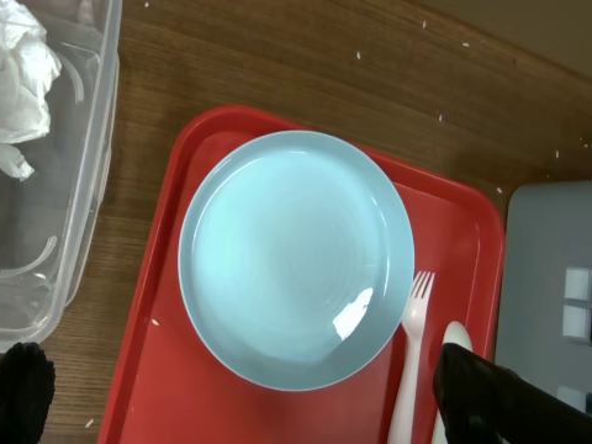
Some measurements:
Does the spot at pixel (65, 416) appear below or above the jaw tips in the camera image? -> below
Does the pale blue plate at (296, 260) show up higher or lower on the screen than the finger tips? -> higher
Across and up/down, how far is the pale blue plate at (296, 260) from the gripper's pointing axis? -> right: 4.0 centimetres and down: 8.7 centimetres
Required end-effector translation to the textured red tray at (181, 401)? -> left: 4.2 centimetres, down: 16.0 centimetres and forward: 12.3 centimetres
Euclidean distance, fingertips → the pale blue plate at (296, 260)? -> 21.2 centimetres
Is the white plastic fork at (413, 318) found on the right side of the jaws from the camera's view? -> yes
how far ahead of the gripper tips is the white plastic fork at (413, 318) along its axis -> 18.9 centimetres
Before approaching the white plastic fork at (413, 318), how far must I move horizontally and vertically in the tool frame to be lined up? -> right: 14.0 centimetres and down: 14.2 centimetres
